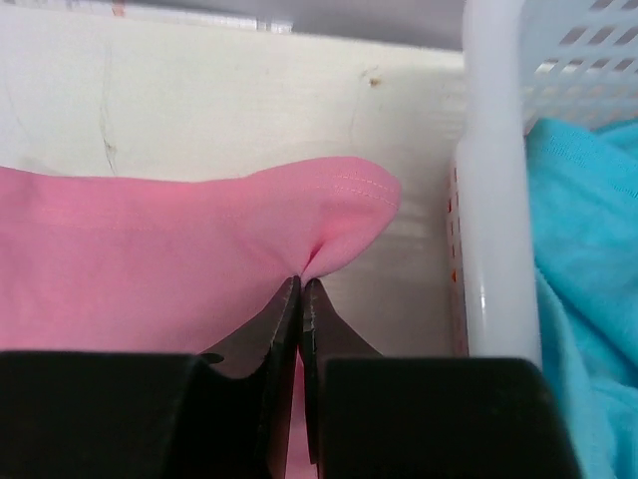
the point at x=283, y=304 depth (from camera)	11 centimetres.
the point at x=222, y=46 to the point at x=598, y=360 depth separation	3 centimetres.
depth of the point at x=306, y=252	16 centimetres.
viewer distance to the point at x=250, y=221	17 centimetres.
